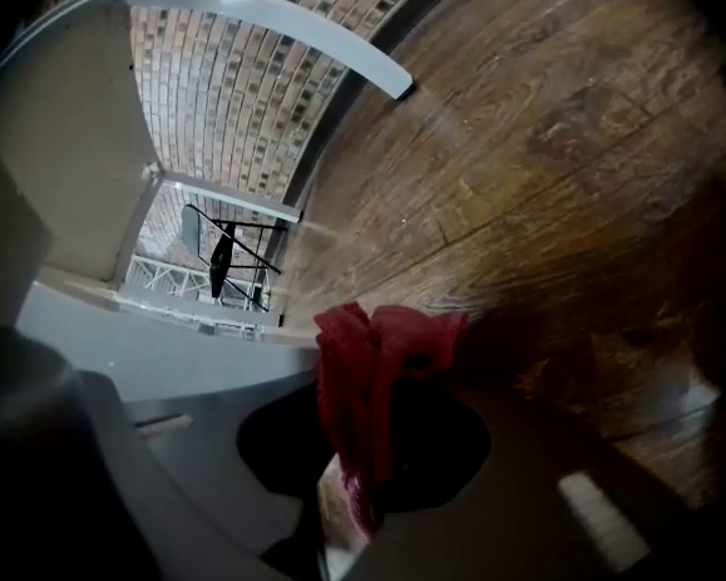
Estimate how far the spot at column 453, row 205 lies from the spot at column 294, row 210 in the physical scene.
roughly 0.858m
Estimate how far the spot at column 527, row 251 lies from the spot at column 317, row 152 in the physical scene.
roughly 1.097m
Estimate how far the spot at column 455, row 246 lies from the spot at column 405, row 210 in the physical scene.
roughly 0.098m
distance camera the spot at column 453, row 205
roughly 0.165m
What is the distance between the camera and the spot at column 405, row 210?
roughly 0.226m
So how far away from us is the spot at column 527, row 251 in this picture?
roughly 0.105m
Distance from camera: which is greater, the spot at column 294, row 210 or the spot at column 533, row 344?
the spot at column 294, row 210
